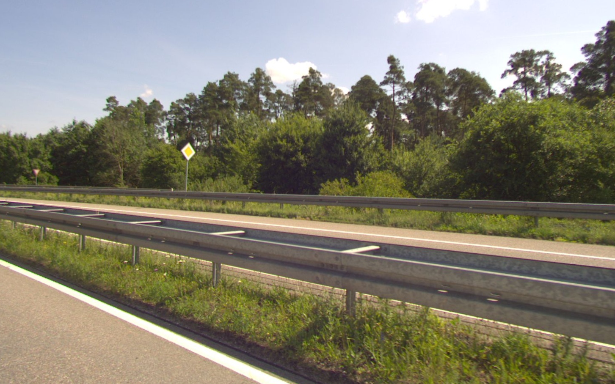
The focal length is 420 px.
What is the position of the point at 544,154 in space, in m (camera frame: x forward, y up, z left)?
(26.74, 2.30, -15.07)

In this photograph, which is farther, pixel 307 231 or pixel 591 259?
pixel 307 231

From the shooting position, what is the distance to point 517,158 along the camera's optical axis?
90.0 feet

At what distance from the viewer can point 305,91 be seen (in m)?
61.2

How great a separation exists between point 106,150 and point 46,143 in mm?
12584

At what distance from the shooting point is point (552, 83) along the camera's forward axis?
54.9 m

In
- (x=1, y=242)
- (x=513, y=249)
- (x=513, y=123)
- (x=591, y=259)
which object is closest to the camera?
(x=591, y=259)

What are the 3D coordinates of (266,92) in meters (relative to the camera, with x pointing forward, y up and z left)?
(71.06, 16.45, 6.92)

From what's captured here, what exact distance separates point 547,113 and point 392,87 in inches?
1356

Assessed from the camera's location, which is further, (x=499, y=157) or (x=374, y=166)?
(x=374, y=166)

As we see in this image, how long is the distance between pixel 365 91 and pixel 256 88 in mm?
24283

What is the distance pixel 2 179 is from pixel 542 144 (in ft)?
229

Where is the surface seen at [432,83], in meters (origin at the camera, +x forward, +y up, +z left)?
(53.41, 13.47, -15.96)

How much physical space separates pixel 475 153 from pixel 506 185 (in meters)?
3.52

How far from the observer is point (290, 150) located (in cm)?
3608

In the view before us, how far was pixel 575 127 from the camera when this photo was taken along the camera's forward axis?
27.3 m

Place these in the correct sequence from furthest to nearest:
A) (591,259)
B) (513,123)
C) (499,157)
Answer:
(499,157)
(513,123)
(591,259)

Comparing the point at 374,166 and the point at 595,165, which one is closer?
the point at 595,165

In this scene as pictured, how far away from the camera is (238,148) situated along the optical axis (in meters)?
40.7

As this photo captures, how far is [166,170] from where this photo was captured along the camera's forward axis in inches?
1772

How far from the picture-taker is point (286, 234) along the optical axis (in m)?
10.2

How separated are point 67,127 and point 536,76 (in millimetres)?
69774

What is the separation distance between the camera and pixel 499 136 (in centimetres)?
2626
